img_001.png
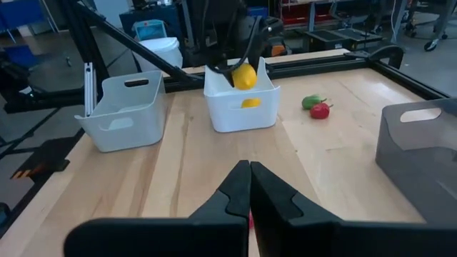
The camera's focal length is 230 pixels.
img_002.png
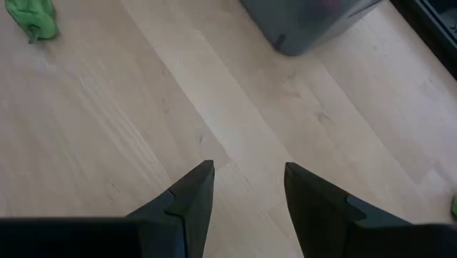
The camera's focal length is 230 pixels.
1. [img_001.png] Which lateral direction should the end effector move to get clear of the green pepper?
left
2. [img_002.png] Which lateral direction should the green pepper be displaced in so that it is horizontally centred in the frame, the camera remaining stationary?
right
